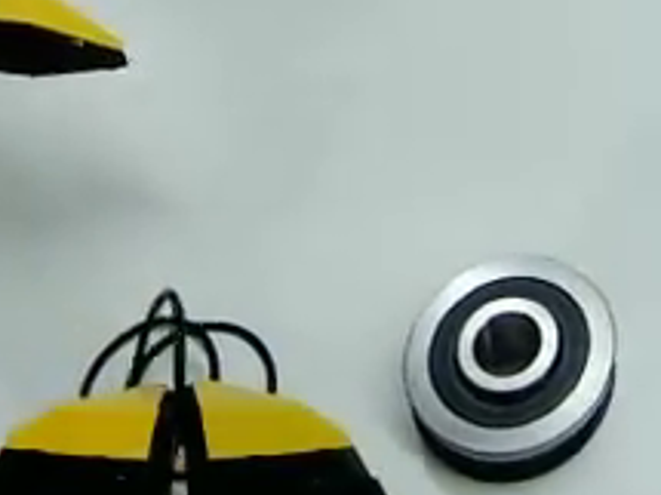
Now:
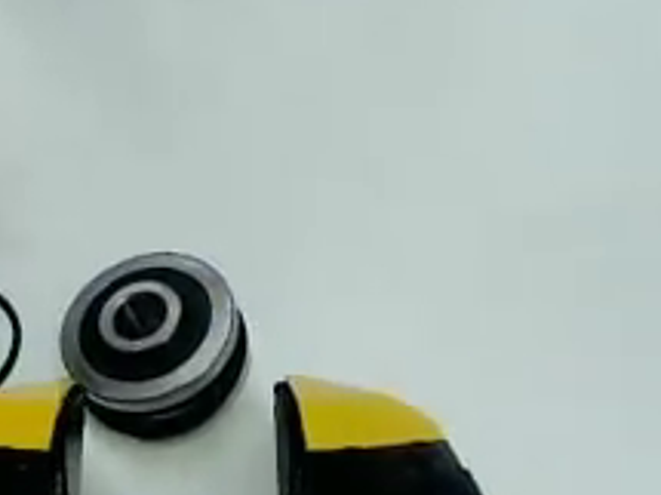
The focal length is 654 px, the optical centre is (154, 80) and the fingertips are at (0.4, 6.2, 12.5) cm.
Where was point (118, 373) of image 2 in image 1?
[475, 408]
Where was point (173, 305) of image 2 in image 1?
[549, 332]
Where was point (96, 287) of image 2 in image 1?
[431, 310]
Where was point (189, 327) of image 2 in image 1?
[563, 348]
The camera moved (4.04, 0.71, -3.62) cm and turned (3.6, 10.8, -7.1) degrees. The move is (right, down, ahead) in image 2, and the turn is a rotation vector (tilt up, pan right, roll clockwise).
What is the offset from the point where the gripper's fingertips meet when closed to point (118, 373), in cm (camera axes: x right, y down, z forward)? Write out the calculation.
In image 1: (475, 408)
Lens distortion: too large to triangulate
Depth by eye ≈ 13.2 cm
Right of the camera ≈ -0.8 cm
Down from the camera ≈ 6.4 cm
Offset = (right, down, depth) - fingertips = (-0.8, 6.4, 13.2) - (0.4, 6.2, 12.5) = (-1.2, 0.2, 0.7) cm
Between the fingers? maybe
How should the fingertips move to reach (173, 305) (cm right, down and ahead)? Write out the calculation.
In image 1: (549, 332)
Lens distortion: too large to triangulate
Depth by eye ≈ 14.0 cm
Right of the camera ≈ 0.4 cm
Down from the camera ≈ 5.0 cm
Offset = (right, down, depth) - fingertips = (0.4, 5.0, 14.0) - (0.4, 6.2, 12.5) = (0.0, -1.2, 1.5) cm
Between the fingers? maybe
